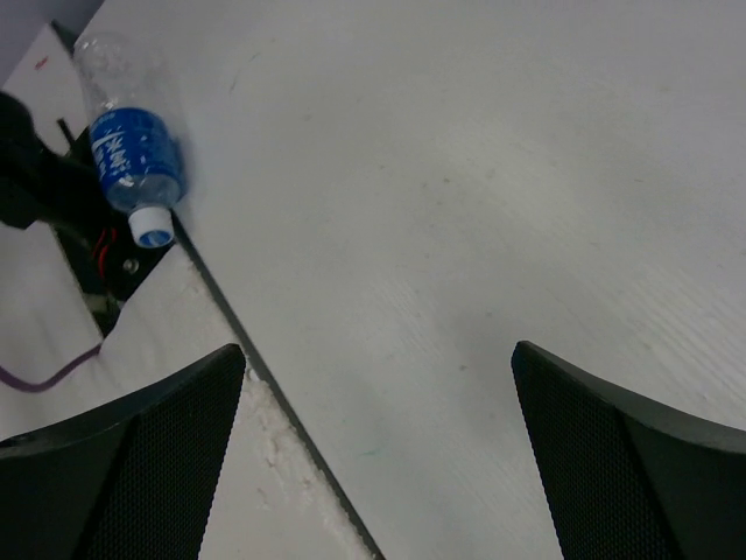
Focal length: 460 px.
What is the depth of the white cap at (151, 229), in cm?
37.2
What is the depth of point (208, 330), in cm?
36.5
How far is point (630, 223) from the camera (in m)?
0.252
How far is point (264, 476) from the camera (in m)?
0.321
